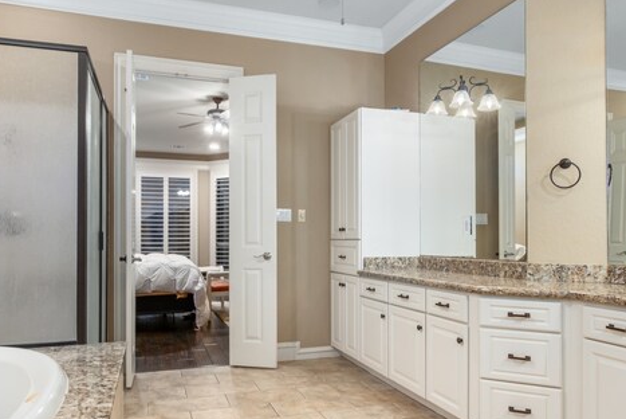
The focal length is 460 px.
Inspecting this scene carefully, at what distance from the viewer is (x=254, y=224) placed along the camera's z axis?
12.1ft

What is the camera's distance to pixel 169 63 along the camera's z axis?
3.69 metres

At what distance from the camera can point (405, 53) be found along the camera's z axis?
13.3ft

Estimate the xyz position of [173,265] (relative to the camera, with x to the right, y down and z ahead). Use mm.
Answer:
(-1672, 672, 5434)

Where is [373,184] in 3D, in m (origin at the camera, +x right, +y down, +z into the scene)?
(0.47, -0.19, 3.62)

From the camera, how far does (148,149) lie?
858 centimetres

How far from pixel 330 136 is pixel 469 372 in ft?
7.98

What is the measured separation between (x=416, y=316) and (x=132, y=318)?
1.94 meters

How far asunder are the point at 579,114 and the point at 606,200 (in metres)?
0.50

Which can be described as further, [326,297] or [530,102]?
[326,297]

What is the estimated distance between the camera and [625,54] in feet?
7.92

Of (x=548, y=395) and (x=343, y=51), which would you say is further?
(x=343, y=51)

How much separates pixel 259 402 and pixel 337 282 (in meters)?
1.33

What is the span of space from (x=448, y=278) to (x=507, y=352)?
650mm

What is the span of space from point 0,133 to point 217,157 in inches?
277

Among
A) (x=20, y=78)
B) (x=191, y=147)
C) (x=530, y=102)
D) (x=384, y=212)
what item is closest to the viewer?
(x=20, y=78)

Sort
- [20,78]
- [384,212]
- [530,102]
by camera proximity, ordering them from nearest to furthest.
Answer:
[20,78], [530,102], [384,212]

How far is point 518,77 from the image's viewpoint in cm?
290

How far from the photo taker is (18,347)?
197cm

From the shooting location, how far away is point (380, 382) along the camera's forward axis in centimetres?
329

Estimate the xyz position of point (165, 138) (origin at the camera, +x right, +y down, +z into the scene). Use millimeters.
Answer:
(-2524, -1193, 7888)

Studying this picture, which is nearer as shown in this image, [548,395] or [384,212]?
[548,395]

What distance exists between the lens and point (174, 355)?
159 inches
